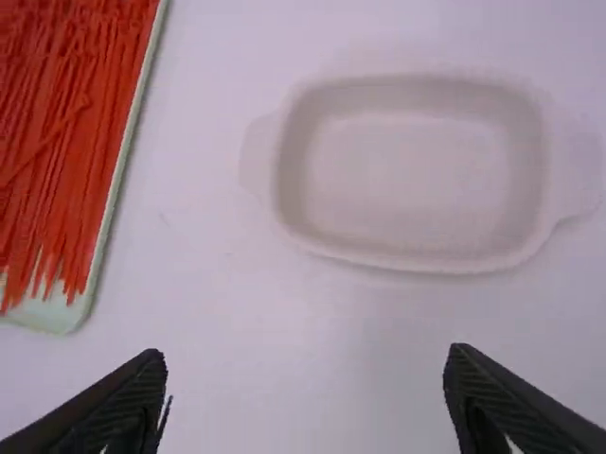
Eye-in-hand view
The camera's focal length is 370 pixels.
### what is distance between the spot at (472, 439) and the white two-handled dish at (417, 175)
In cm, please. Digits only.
23.4

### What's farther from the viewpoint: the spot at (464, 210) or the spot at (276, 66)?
spot at (276, 66)

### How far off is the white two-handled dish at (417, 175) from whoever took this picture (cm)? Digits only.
29.1

